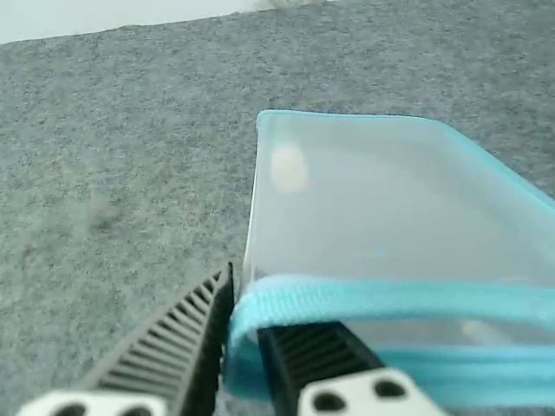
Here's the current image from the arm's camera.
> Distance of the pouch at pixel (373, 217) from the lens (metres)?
0.207 m.
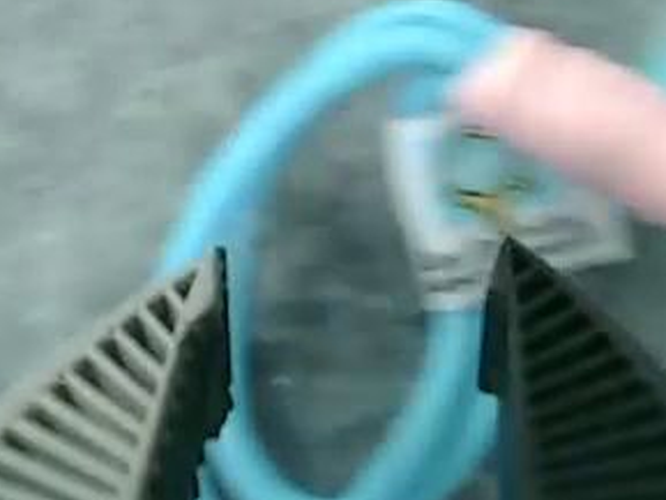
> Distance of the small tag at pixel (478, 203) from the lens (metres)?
0.141 m.
